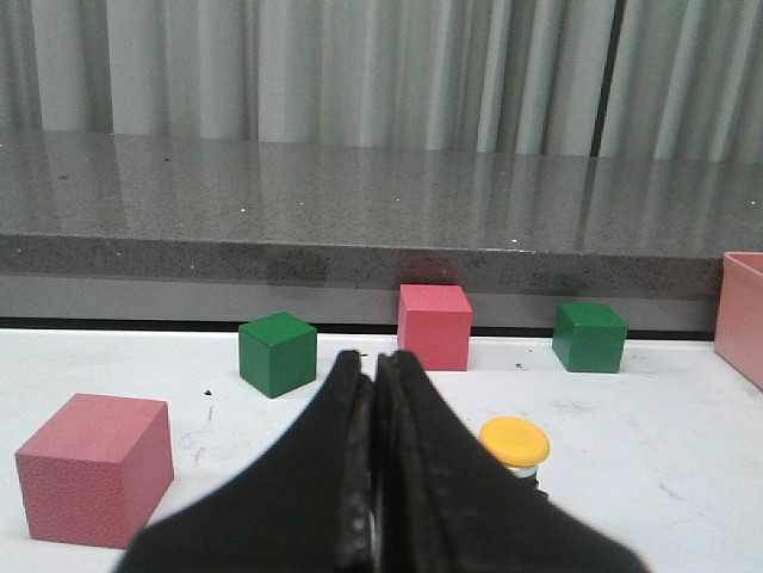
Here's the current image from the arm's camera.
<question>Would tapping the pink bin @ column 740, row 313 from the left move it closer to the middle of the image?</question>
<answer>No</answer>
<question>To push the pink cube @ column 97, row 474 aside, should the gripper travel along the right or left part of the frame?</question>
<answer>Left</answer>
